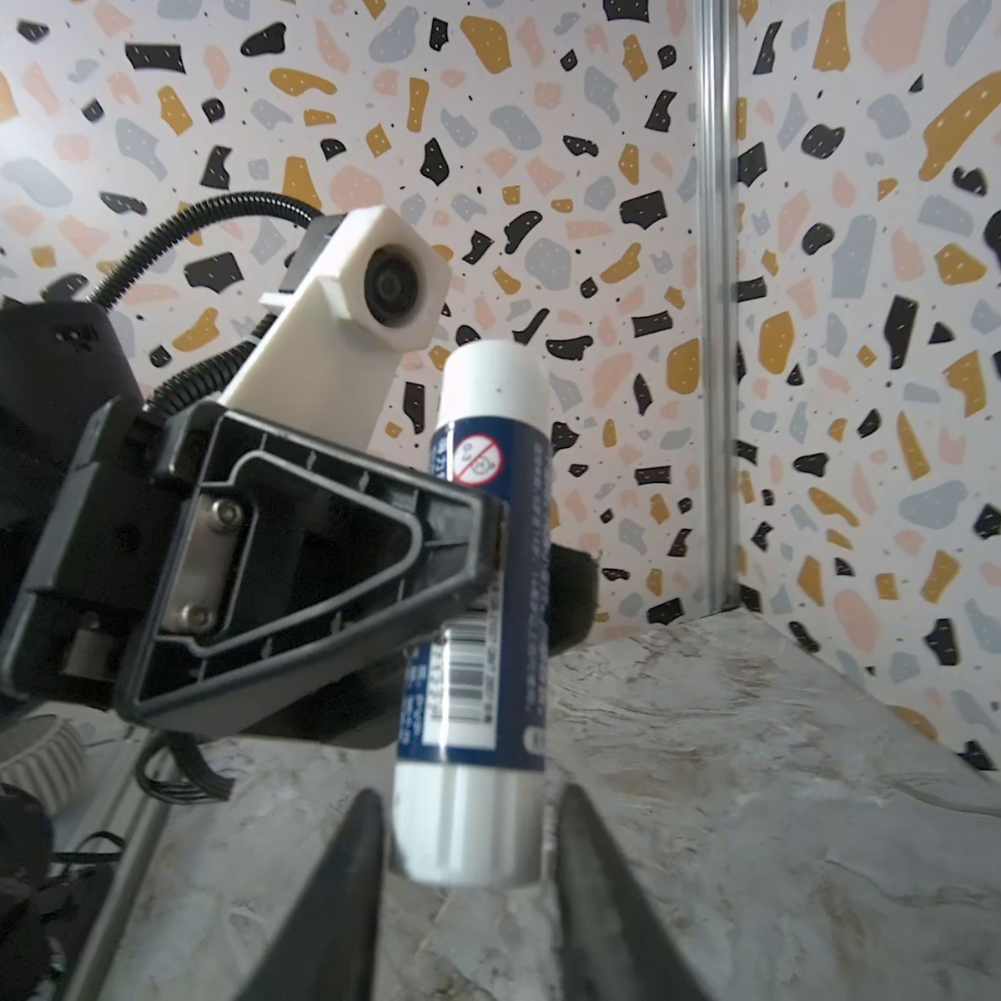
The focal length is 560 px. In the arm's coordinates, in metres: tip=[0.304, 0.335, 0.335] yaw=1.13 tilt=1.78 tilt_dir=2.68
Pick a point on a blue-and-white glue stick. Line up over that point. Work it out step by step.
Blue-and-white glue stick: pixel (527, 575)
Spot straight below the gripper: (463, 817)
Error right in the image ≈ 0.014 m
Error up in the image ≈ 0.011 m
Image right, in the arm's axes = (cos(yaw), sin(yaw)) = (cos(1.13), sin(1.13)) = (0.427, 0.904)
Image up, in the arm's axes = (-sin(yaw), cos(yaw)) = (-0.904, 0.427)
Move = error right * image right + error up * image up = 0.014 * (0.427, 0.904) + 0.011 * (-0.904, 0.427) = (-0.004, 0.017) m
New position = tip + move = (0.304, 0.335) + (-0.004, 0.017) = (0.300, 0.352) m
Length of the move = sqrt((-0.004)^2 + 0.017^2) = 0.017 m
Lined up before the move (within 0.02 m)? 0.017 < 0.02, so yes
